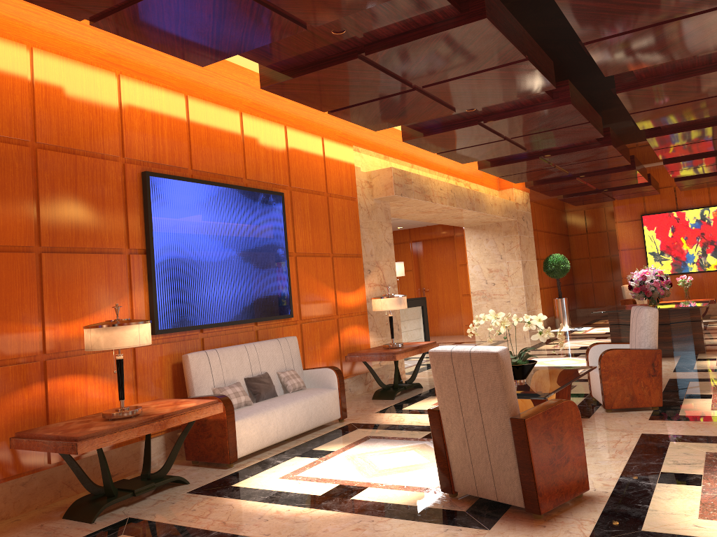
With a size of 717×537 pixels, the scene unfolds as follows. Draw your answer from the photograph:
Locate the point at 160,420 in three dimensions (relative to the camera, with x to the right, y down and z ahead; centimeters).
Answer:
(-138, 123, 432)

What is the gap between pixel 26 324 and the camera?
4.49 meters

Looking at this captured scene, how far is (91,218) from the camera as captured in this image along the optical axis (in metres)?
5.04

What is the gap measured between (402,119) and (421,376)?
4233 millimetres

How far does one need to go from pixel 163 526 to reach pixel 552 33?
6.44 meters

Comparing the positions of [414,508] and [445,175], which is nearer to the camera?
[414,508]

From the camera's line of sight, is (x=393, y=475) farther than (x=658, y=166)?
No

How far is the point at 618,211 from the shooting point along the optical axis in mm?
17675

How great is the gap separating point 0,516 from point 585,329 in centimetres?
1359

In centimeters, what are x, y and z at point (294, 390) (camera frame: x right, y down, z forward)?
(-65, 148, 627)

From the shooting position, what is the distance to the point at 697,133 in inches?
365

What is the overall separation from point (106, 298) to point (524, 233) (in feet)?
37.7

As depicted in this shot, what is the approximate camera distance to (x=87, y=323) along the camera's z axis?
4.91 m

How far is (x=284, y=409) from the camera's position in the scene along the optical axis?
5721mm

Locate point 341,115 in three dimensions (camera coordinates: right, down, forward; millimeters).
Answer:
(-186, -1398, 6729)

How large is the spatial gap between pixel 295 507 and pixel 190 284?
254cm

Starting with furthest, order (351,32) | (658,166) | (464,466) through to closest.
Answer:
(658,166) → (351,32) → (464,466)

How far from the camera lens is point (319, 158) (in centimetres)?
807

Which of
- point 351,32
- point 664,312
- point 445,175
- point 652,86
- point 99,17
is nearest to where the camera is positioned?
point 99,17

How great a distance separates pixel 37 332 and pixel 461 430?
3.11 m

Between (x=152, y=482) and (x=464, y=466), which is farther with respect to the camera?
(x=152, y=482)

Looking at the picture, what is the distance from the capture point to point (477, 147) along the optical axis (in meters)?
8.93

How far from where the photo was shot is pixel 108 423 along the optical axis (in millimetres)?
4203
